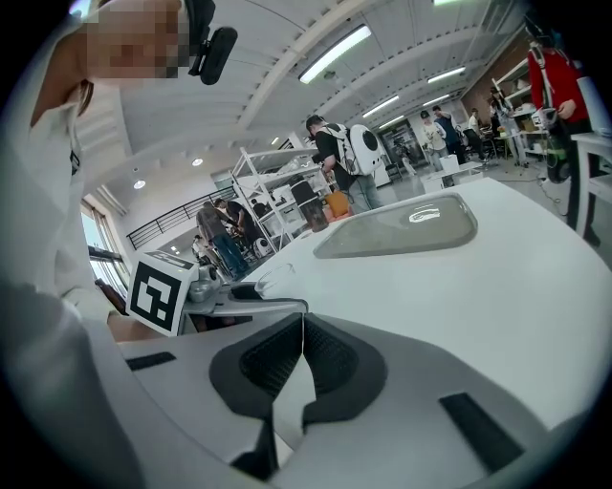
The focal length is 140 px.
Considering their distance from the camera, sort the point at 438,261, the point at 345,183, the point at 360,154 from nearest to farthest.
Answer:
the point at 438,261
the point at 360,154
the point at 345,183

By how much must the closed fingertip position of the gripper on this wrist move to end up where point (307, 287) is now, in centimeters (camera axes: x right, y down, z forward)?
(1.1, 3.6, 17.2)

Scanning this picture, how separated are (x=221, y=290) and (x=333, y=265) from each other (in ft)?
0.709

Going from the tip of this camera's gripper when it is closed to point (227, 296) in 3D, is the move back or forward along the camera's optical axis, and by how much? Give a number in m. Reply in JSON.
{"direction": "forward", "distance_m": 0.057}

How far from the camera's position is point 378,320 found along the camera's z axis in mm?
139

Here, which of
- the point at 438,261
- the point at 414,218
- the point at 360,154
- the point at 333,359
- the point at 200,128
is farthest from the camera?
the point at 200,128

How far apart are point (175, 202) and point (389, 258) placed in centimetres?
847.3

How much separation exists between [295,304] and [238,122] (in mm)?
3318

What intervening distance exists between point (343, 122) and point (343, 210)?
4208 millimetres

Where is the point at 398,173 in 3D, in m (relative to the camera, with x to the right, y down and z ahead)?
(3.667, -2.723, 4.829)

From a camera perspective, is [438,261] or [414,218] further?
[414,218]

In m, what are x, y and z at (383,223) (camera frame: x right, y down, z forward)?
(0.207, -0.050, 0.353)

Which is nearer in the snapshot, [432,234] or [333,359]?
[333,359]

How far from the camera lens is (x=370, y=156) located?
40.88 inches

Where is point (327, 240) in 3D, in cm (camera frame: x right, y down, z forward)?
(6.8, -0.5, 44.3)

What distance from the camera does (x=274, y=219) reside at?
88.29 inches

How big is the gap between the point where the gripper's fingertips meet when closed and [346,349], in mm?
48

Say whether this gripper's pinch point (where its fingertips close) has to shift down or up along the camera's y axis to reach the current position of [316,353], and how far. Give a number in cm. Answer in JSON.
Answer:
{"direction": "down", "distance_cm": 2.5}

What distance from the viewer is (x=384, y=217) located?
0.381 meters

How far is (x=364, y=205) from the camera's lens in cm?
133.4

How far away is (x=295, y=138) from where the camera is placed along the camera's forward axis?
3.193 metres

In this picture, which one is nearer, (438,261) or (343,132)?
(438,261)

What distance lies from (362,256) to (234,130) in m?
3.244

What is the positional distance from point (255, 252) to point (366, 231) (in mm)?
3180

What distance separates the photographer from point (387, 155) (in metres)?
5.019

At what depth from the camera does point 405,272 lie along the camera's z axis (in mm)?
175

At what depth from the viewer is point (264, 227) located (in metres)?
2.488
